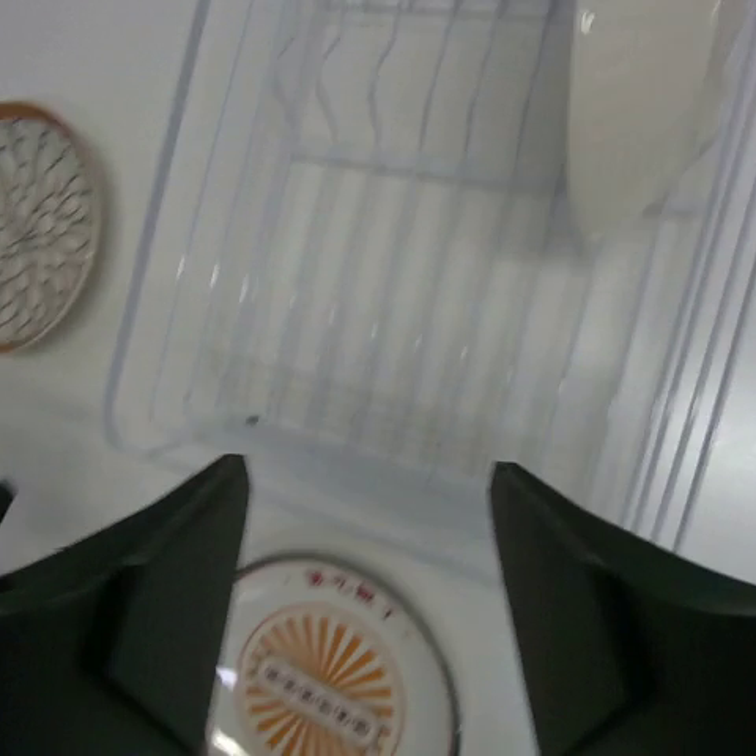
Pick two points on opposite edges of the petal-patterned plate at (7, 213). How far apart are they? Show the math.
Actual size ≈ 20.2 cm
Opposite edges: (5, 103), (5, 352)
Size in pixels = 352 - 103 = 249 px
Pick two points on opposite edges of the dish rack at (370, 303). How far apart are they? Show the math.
Actual size ≈ 42.0 cm
Opposite edges: (163, 153), (750, 292)
Size in pixels = √((750 - 163)² + (292 - 153)²) = 603 px
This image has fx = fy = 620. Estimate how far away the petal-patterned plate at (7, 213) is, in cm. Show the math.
Distance from the camera = focal length · actual size / size in pixels = 620 · 20.2 / 249 = 50.3 cm
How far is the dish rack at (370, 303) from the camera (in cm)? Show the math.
Distance from the camera = focal length · actual size / size in pixels = 620 · 42.0 / 603 = 43.2 cm
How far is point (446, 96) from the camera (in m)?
0.41
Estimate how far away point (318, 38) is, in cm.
43.9
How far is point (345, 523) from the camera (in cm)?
42.2
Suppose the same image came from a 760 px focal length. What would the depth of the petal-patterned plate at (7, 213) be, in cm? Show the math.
Distance from the camera = focal length · actual size / size in pixels = 760 · 20.2 / 249 = 61.7 cm
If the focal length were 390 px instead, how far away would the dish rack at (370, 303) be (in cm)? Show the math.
Distance from the camera = focal length · actual size / size in pixels = 390 · 42.0 / 603 = 27.2 cm
